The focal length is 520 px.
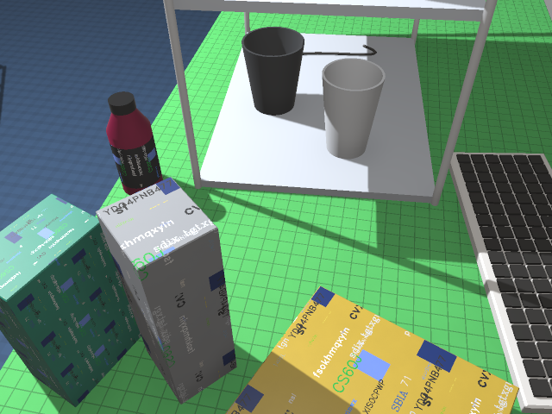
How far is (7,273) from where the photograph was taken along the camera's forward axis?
1.234 feet

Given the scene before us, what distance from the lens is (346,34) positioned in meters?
0.986

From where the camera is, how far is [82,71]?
8.319 ft

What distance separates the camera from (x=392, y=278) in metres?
0.578

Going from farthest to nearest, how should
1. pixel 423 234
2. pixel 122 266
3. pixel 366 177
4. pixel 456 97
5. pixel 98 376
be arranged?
pixel 456 97, pixel 366 177, pixel 423 234, pixel 98 376, pixel 122 266

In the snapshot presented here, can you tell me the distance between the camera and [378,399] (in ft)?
1.457

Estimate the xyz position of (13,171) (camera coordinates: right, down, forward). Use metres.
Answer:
(-1.016, -0.138, 2.012)

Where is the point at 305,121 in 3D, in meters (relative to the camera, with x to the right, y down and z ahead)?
(0.044, -0.127, 0.771)

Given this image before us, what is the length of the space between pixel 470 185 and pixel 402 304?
201 mm

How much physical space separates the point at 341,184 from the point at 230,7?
26.6 centimetres

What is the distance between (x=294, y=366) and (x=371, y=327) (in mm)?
84

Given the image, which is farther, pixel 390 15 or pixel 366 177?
pixel 366 177

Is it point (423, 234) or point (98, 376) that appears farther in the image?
point (423, 234)

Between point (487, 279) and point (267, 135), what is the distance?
35.4 centimetres

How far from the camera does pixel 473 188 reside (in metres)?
0.655

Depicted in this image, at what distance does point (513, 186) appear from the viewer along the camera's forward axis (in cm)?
65.6

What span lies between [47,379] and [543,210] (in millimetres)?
570

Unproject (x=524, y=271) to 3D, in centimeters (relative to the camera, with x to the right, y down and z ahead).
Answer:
(26.9, 6.9, 56.1)

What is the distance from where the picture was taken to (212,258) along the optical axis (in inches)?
14.98

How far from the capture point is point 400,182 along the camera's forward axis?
0.673 metres

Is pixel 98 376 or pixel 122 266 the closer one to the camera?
pixel 122 266

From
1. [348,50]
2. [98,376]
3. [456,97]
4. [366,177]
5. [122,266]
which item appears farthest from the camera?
[348,50]

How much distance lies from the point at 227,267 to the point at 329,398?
7.92 inches
